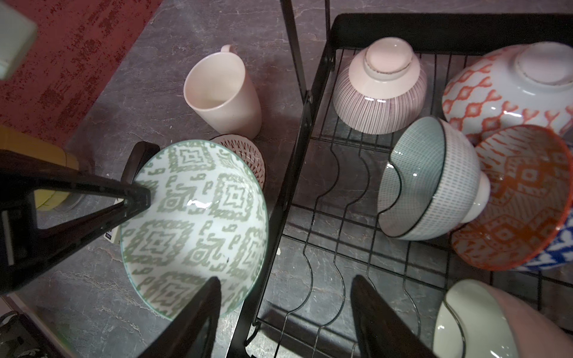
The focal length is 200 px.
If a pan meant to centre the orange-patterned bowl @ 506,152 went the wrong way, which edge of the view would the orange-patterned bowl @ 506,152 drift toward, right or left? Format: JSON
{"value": "right"}
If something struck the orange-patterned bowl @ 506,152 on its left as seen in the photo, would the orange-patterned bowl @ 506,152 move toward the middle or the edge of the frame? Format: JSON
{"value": "the edge"}
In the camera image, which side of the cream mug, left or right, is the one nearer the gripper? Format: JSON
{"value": "right"}
